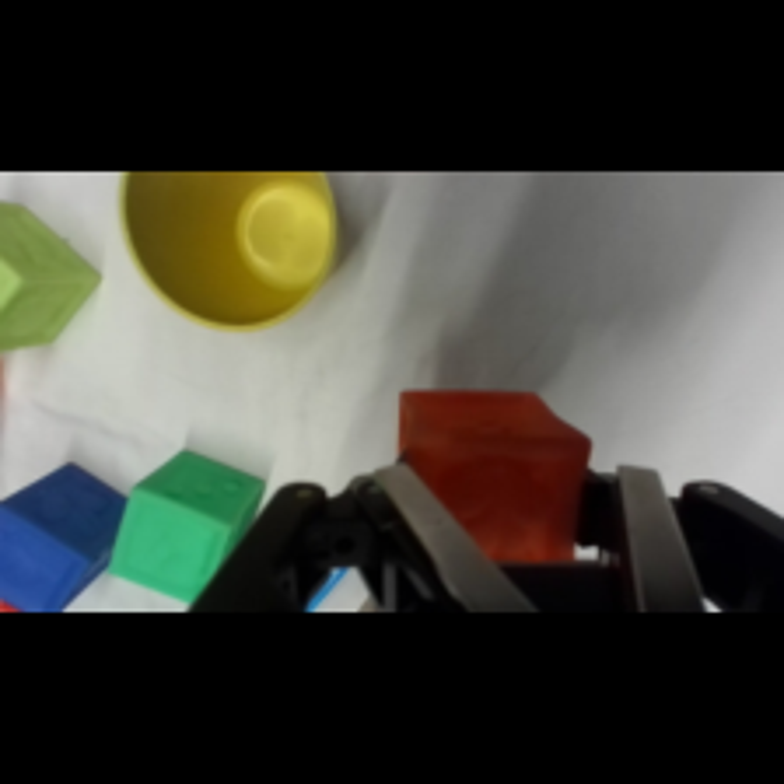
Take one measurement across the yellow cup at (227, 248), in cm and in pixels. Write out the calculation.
True size: about 9.7 cm
Edge pixels: (131, 248), (334, 248)
Size in the image = 334 - 131 = 203 px
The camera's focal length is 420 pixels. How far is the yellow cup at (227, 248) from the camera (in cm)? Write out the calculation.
Depth = focal length * true size / size in the image = 420 * 9.7 / 203 = 20.1 cm
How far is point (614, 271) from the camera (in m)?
0.223
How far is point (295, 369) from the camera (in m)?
0.245
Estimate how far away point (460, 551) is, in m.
0.081
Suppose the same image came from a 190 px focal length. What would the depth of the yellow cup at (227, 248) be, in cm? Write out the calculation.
Depth = focal length * true size / size in the image = 190 * 9.7 / 203 = 9.1 cm
